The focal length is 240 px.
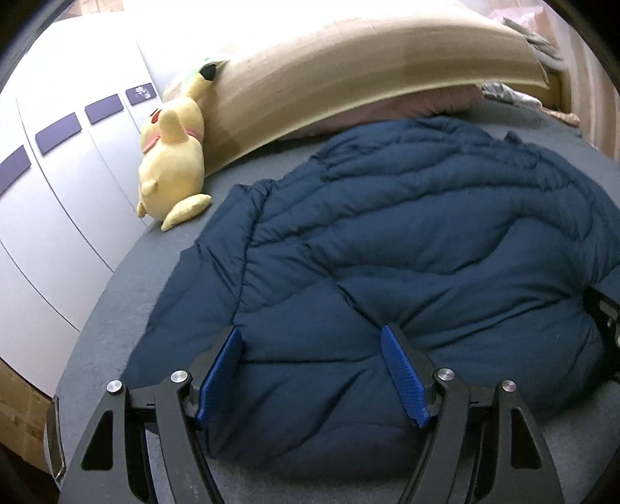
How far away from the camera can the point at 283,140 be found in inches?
22.70

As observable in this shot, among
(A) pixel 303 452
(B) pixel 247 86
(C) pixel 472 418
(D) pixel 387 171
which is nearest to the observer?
(C) pixel 472 418

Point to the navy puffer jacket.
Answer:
(407, 240)

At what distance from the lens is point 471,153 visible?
0.175m

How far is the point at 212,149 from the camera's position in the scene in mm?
528

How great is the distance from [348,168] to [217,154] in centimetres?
47.8

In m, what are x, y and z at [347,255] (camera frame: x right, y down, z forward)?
(0.023, -0.007, 0.142)

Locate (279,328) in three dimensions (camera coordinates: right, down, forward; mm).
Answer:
(-16, 34, 127)

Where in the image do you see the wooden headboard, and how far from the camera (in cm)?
(368, 65), 36.1 cm

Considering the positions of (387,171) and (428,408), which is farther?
(387,171)

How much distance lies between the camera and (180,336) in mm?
135

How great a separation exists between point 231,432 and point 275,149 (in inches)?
24.12

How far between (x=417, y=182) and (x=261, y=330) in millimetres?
153

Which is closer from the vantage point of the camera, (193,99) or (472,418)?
(472,418)

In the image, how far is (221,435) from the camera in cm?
9.2

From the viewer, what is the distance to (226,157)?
1.797ft

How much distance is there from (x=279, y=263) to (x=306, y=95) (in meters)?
0.460

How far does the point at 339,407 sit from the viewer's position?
93 millimetres

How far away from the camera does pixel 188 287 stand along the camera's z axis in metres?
0.170

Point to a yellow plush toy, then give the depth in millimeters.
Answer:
[174,163], 378 millimeters
